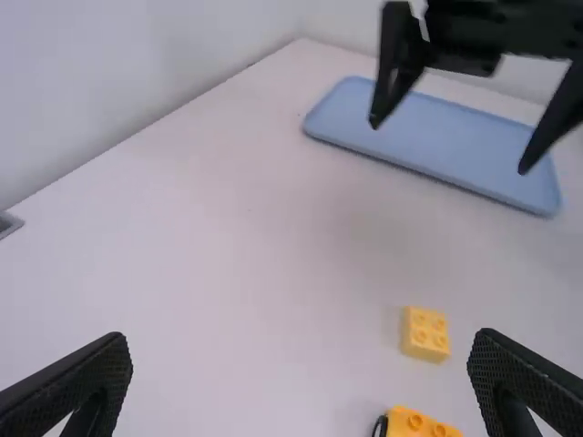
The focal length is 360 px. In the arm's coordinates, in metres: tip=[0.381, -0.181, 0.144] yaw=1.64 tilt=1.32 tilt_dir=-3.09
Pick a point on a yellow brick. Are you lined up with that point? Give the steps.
Yellow brick: at (424, 330)
Going straight down, the gripper lands: below the image
Error right in the image ≈ 0.115 m
Error up in the image ≈ 0.115 m
Image right, in the arm's axes = (cos(yaw), sin(yaw)) = (cos(1.64), sin(1.64)) = (-0.069, 0.998)
Image up, in the arm's axes = (-sin(yaw), cos(yaw)) = (-0.998, -0.069)
Move = error right × image right + error up × image up = 0.115 × (-0.069, 0.998) + 0.115 × (-0.998, -0.069) = (-0.123, 0.107) m
Goal = tip + move = (0.381, -0.181) + (-0.123, 0.107) = (0.258, -0.074) m
Length of the move = √((-0.123)² + 0.107²) = 0.163 m
Lined up (within 0.02 m)? 0.163 ≥ 0.02, so no
